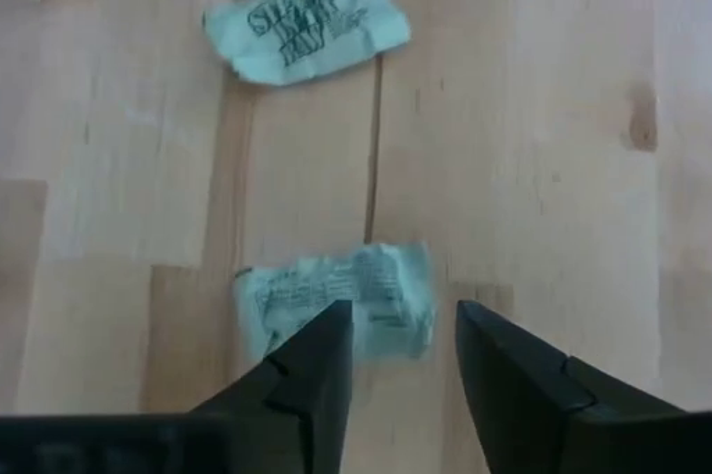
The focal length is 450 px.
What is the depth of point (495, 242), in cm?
12.8
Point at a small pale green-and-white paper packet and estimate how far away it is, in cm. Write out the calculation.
Pixel: (288, 41)
Edges: (212, 42), (406, 42)
Size in pixels = 406 - 212 = 194 px
Physical size ≈ 5.4 cm
Distance = focal length · physical size / size in pixels = 450 · 5.4 / 194 = 12.5 cm
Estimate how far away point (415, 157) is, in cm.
12.9
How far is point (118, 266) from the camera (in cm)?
11.9
